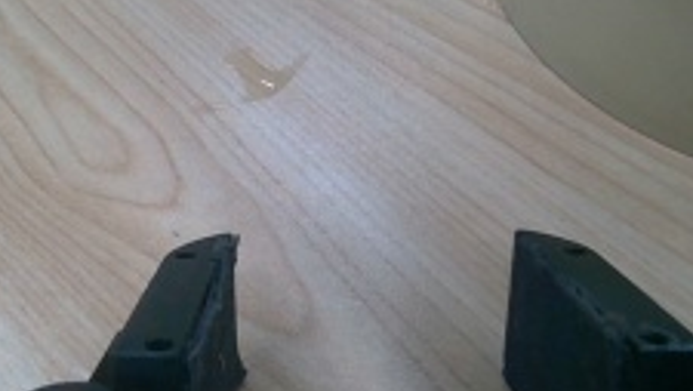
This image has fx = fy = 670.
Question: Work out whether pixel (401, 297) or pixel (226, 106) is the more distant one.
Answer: pixel (226, 106)

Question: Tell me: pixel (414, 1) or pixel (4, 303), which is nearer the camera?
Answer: pixel (4, 303)

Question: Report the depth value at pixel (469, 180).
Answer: 131 millimetres

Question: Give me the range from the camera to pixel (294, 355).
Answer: 109 millimetres

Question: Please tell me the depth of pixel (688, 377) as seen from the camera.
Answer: 66 millimetres

